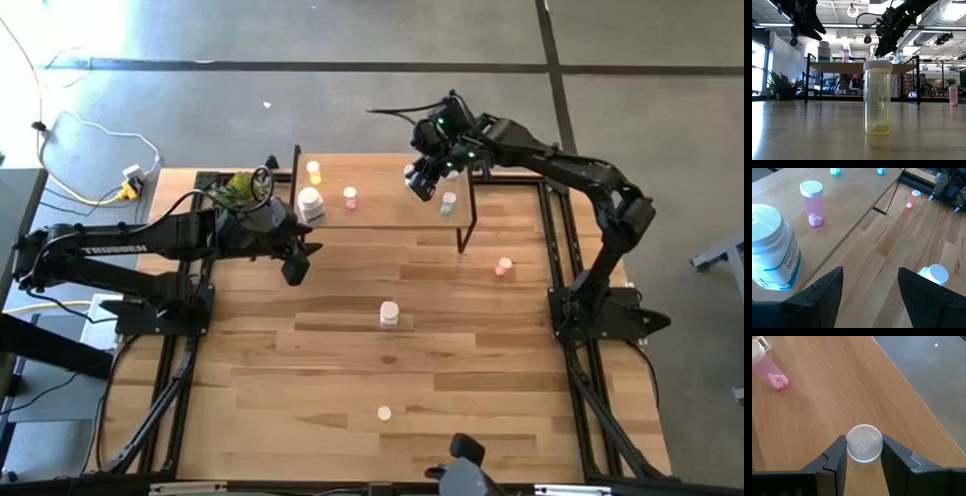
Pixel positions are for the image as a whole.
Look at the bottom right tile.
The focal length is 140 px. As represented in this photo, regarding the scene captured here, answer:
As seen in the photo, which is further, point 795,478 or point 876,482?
point 876,482

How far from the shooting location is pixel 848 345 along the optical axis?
0.684 feet

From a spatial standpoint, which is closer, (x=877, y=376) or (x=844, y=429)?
(x=844, y=429)

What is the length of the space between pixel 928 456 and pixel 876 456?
0.273ft

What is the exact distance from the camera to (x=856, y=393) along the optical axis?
0.595 ft

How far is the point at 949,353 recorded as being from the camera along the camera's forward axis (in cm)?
134.8

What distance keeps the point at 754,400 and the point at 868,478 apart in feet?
0.572

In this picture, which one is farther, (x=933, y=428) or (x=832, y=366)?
(x=832, y=366)

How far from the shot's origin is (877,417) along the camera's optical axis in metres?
0.170

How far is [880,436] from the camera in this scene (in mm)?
100

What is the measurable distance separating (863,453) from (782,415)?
0.422ft

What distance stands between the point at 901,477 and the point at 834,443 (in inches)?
1.62

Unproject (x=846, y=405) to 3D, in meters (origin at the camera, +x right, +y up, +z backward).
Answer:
(-0.015, 0.013, -0.177)

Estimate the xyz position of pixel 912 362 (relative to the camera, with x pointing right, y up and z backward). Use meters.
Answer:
(0.480, 0.479, -1.332)

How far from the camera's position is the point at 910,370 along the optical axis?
1.307 meters

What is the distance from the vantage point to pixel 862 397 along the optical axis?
180 mm

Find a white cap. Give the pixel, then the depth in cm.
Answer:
(864,444), 9.9 cm

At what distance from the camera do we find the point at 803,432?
16.6 centimetres
